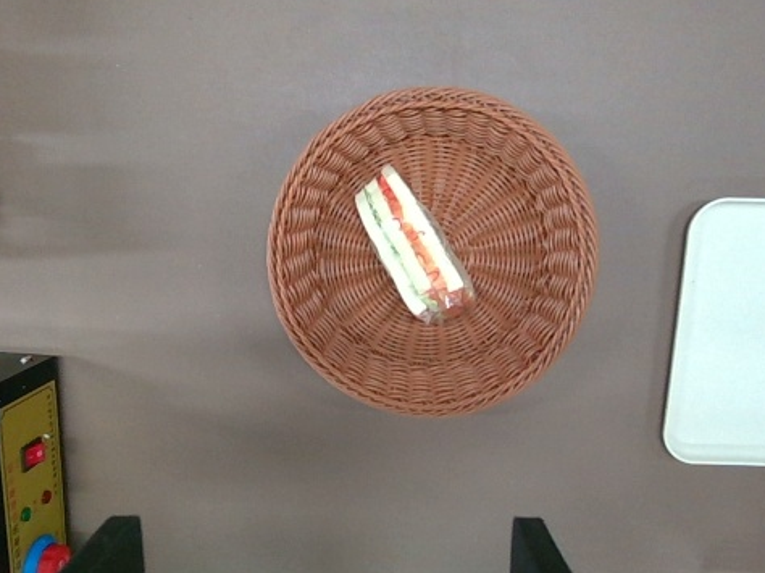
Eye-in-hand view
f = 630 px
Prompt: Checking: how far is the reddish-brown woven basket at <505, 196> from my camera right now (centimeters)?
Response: It's 58.1 cm away.

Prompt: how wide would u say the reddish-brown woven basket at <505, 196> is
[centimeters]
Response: About 29.0 cm, judging by the image.

